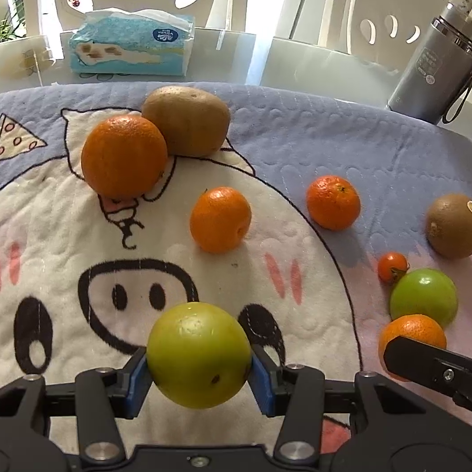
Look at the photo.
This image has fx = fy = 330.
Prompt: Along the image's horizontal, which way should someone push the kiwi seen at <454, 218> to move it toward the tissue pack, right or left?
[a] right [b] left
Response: b

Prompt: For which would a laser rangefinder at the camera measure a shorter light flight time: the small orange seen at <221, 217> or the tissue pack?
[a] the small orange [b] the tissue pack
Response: a

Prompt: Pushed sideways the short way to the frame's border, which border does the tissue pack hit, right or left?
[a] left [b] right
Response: a

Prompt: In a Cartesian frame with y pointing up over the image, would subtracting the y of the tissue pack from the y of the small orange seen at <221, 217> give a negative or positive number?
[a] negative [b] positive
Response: a

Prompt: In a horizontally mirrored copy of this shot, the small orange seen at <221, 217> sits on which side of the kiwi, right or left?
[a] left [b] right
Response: b

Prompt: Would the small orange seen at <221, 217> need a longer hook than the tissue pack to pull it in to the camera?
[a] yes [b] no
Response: b

